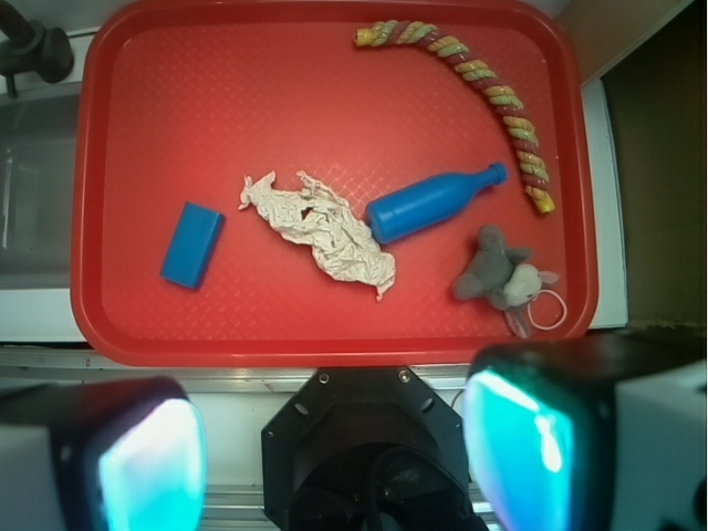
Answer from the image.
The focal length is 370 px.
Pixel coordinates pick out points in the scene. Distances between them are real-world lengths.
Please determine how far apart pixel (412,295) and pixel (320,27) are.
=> roughly 24.2 cm
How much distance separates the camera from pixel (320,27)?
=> roughly 30.4 cm
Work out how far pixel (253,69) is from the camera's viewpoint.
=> roughly 30.1 cm
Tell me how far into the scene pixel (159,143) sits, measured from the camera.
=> roughly 29.6 cm
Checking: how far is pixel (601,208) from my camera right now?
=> roughly 30.8 cm
